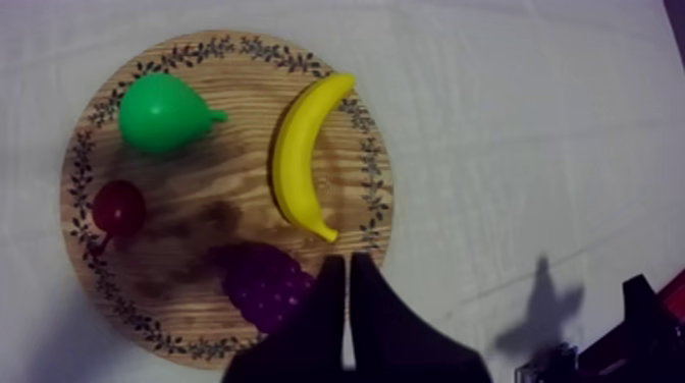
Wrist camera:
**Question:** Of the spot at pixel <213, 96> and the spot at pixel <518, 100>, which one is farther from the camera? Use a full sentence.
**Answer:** Seen from the camera, of the spot at pixel <518, 100> and the spot at pixel <213, 96> the further one is the spot at pixel <518, 100>.

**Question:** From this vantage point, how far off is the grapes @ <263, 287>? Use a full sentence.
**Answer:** From where the picture was taken, the grapes @ <263, 287> are about 32.6 cm away.

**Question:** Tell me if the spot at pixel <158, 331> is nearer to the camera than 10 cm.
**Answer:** No

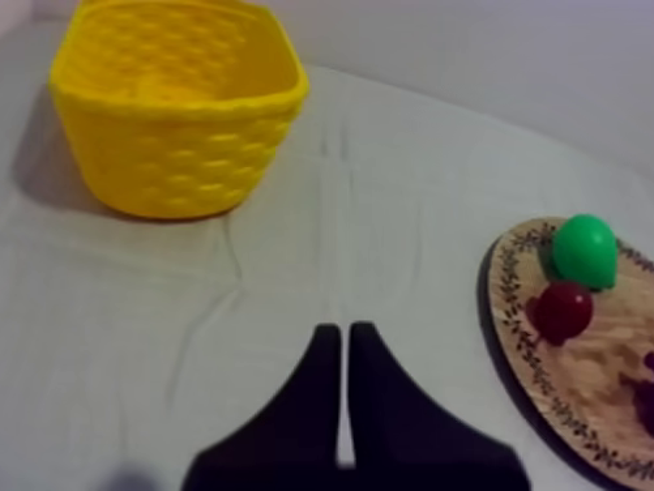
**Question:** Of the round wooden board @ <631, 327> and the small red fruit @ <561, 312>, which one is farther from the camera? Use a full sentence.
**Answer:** Seen from the camera, of the small red fruit @ <561, 312> and the round wooden board @ <631, 327> the further one is the round wooden board.

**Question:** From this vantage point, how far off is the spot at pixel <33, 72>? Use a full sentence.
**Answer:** From where the picture was taken, the spot at pixel <33, 72> is about 50.0 cm away.

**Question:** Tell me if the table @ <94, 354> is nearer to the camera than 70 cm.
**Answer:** Yes

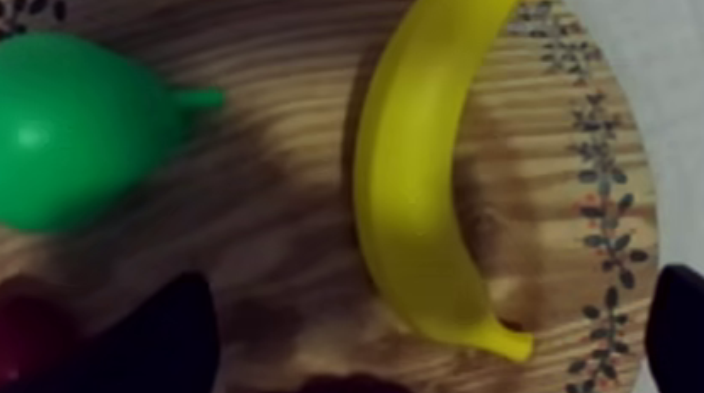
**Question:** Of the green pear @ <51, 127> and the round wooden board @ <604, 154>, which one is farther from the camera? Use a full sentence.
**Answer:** Seen from the camera, of the round wooden board @ <604, 154> and the green pear @ <51, 127> the further one is the round wooden board.

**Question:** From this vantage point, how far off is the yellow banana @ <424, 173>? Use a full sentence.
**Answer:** From where the picture was taken, the yellow banana @ <424, 173> is about 23.1 cm away.

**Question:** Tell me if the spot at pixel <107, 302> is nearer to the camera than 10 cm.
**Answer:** No

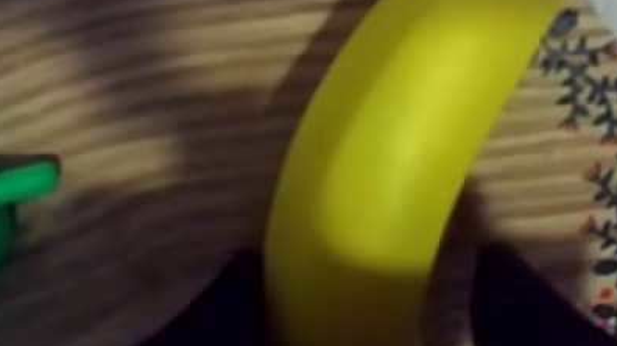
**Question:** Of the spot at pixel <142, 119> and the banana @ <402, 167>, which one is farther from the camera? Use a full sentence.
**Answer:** Seen from the camera, of the banana @ <402, 167> and the spot at pixel <142, 119> the further one is the spot at pixel <142, 119>.

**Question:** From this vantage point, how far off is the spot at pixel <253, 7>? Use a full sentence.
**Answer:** From where the picture was taken, the spot at pixel <253, 7> is about 13.4 cm away.

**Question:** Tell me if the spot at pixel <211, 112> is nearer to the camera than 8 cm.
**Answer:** No

